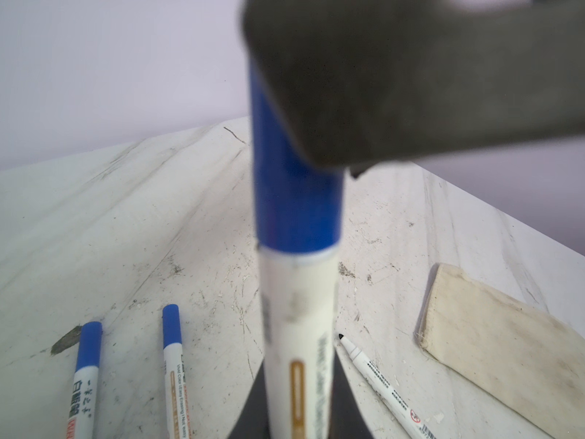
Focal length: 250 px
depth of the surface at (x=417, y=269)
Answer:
12.3 in
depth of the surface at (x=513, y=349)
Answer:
9.8 in
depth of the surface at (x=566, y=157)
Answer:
15.7 in
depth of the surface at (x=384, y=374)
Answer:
8.8 in
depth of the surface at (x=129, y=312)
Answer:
9.1 in
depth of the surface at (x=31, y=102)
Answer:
12.5 in
